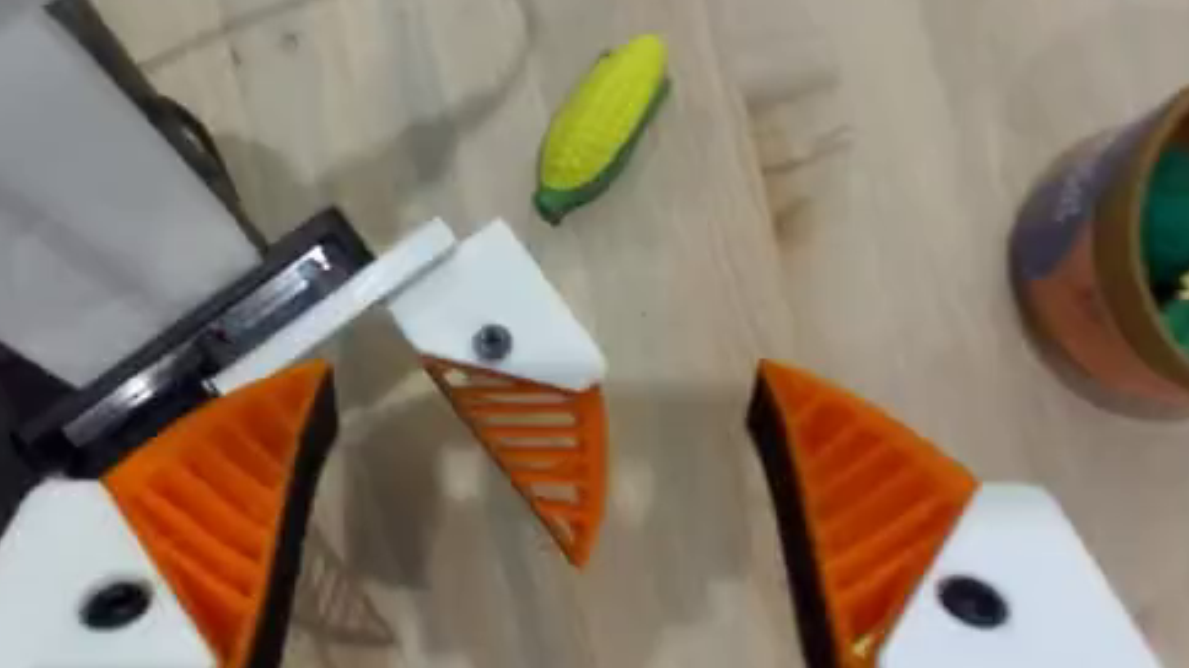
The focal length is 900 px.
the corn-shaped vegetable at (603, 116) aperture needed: 1.4 in
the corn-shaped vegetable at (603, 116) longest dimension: 3.8 in
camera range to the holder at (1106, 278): 13.6 in
